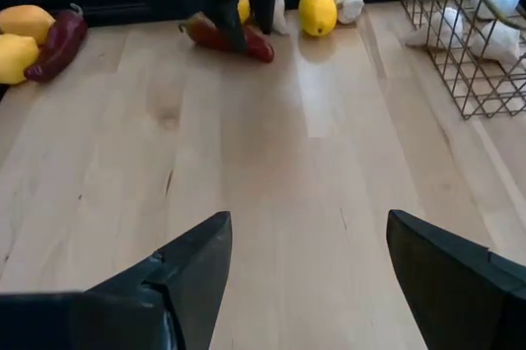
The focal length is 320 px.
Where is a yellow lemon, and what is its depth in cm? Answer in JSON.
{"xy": [7, 54], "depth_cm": 38.4}
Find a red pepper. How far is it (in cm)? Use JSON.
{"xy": [68, 29], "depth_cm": 42.2}
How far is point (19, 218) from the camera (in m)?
0.303
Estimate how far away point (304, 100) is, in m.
0.373
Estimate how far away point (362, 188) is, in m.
0.304
